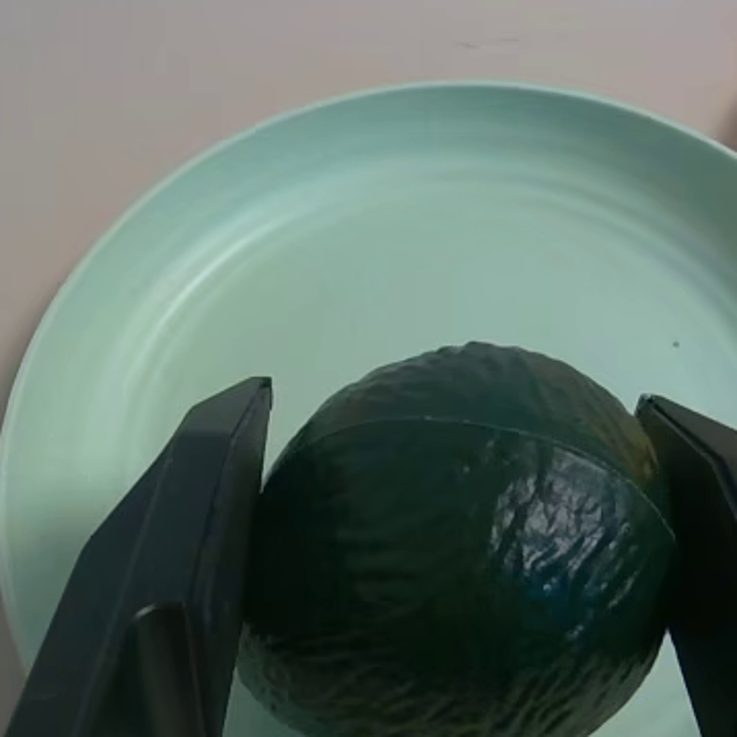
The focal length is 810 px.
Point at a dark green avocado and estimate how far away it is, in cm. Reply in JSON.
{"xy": [455, 546], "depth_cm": 8.8}
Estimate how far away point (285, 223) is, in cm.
21.8
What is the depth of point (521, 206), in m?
0.217
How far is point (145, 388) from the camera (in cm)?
19.4
